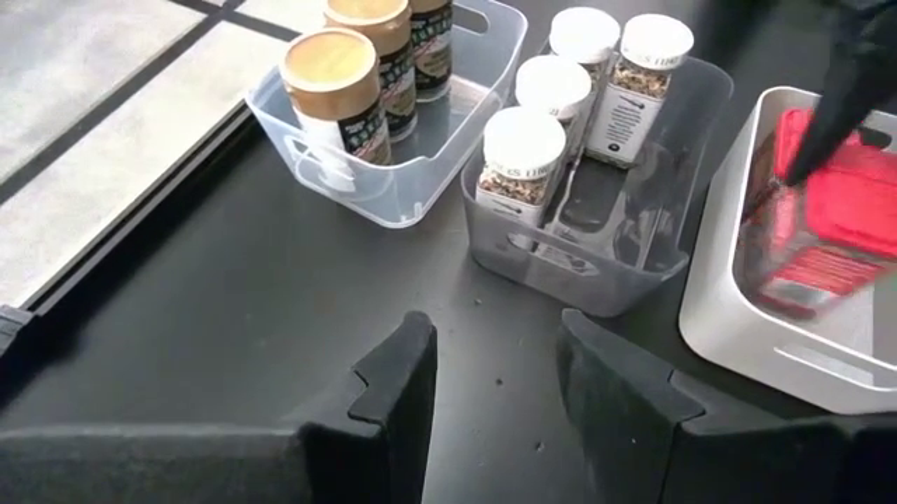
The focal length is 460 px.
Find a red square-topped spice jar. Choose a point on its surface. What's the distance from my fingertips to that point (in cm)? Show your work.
Where the fingertips would meet: at (494, 335), depth: about 11.0 cm
Red square-topped spice jar: at (820, 231), depth: about 21.0 cm
Forward = object depth - fingertip depth = 21.0 - 11.0 = 10.0 cm
Right of the fingertips: about 16.2 cm
Down from the fingertips: about -3.0 cm
Straight-line distance = sqrt(forward^2 + right^2 + down^2) = sqrt(10.0^2 + 16.2^2 + (-3.0)^2) = 19.3 cm
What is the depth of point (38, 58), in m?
1.653
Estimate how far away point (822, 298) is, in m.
0.245
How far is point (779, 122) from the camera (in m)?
0.298
